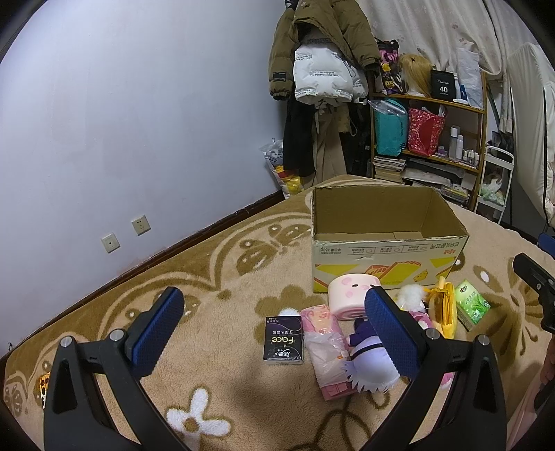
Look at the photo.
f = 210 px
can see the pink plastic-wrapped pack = yes
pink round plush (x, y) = <350, 295>
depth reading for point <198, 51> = 82.4 cm
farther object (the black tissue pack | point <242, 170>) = point <242, 170>
